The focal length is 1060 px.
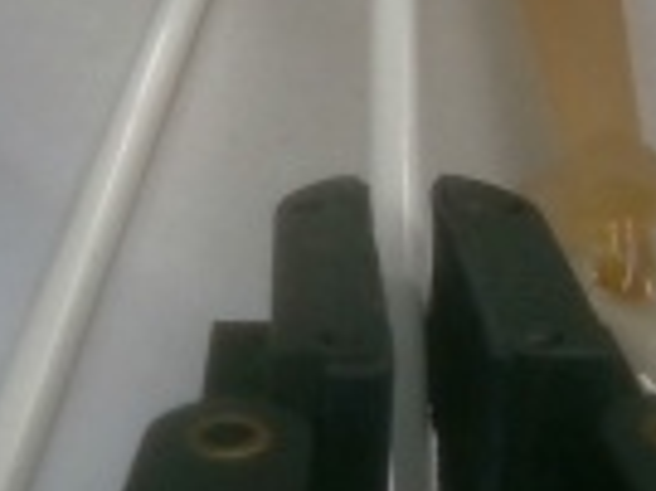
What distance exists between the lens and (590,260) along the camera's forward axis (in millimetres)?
136

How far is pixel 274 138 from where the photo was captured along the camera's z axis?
6.09 inches

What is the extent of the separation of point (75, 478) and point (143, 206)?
39mm

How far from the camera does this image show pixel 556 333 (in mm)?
76

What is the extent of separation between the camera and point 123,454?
139mm

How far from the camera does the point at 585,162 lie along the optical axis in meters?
0.139

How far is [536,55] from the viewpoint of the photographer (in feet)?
0.494

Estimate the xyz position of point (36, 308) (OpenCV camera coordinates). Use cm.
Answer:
(-4.0, 0.9, 14.6)

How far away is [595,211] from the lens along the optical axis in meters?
0.135

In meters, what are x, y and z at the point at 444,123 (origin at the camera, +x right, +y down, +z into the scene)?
(0.017, -0.018, 0.155)

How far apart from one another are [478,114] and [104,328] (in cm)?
6.2

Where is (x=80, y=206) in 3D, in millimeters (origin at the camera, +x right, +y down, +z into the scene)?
(-36, -6, 151)

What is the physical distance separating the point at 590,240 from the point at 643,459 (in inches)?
2.79

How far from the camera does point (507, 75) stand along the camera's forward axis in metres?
0.158

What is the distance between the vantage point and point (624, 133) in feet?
0.459
